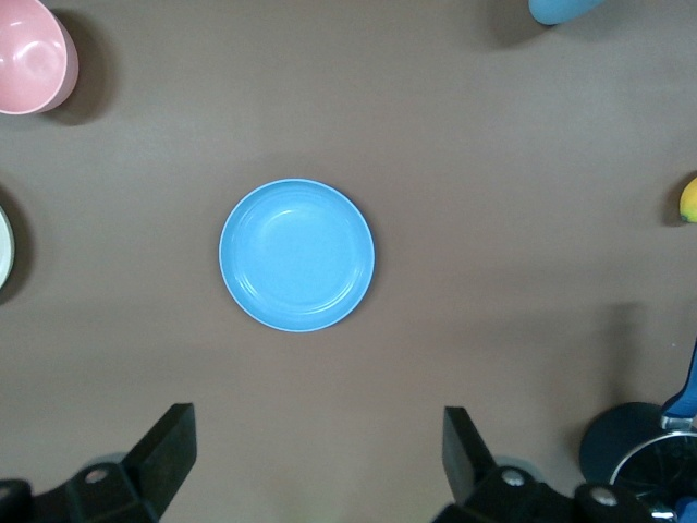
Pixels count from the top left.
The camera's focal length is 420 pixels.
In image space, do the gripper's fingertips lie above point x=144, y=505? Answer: yes
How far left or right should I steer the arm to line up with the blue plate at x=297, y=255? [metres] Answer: 0.056 m left
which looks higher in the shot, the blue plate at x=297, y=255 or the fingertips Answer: the blue plate at x=297, y=255
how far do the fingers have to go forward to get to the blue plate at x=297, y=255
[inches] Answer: 15.8 in
